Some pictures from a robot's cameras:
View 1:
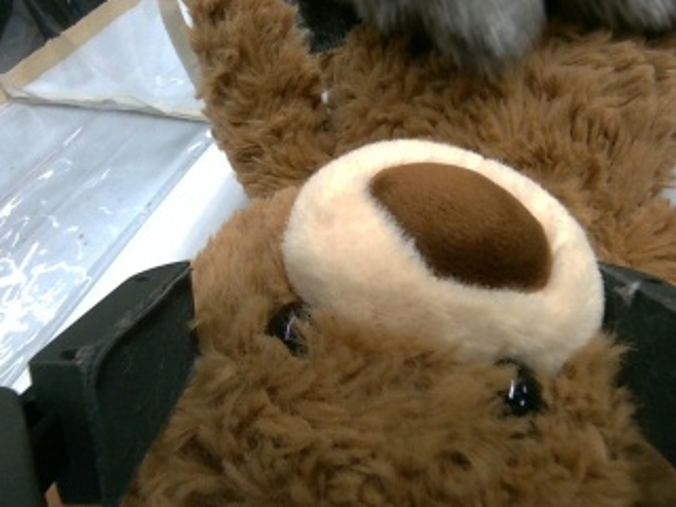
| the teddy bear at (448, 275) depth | 8.3 centimetres |
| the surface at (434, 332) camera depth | 8.2 centimetres |
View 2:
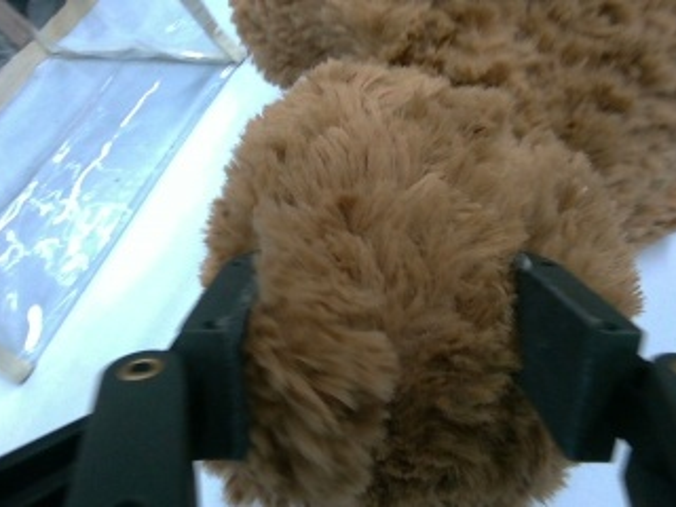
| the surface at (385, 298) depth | 8.3 centimetres |
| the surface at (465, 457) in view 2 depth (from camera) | 8.3 centimetres |
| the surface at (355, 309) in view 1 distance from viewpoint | 8.6 centimetres |
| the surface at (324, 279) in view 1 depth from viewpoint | 9.6 centimetres |
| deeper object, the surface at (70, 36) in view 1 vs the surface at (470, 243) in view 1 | The surface at (70, 36) in view 1 |
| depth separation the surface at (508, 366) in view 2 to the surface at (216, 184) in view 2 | 18.8 centimetres |
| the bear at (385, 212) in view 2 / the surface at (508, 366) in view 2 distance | 3.7 centimetres |
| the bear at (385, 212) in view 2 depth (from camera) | 8.8 centimetres |
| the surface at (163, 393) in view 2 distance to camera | 6.3 centimetres |
